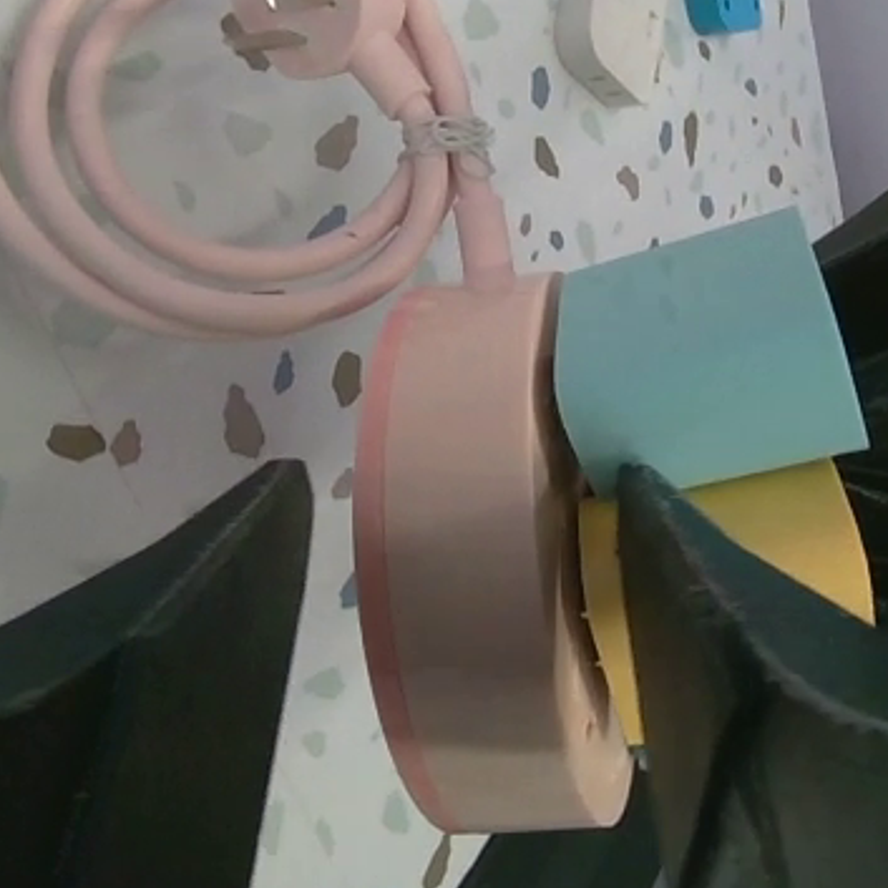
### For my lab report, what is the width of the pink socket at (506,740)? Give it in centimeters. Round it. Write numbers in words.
Three centimetres.

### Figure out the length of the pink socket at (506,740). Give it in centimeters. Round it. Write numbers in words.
Nine centimetres.

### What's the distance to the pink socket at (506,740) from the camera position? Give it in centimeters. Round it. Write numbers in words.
Fifteen centimetres.

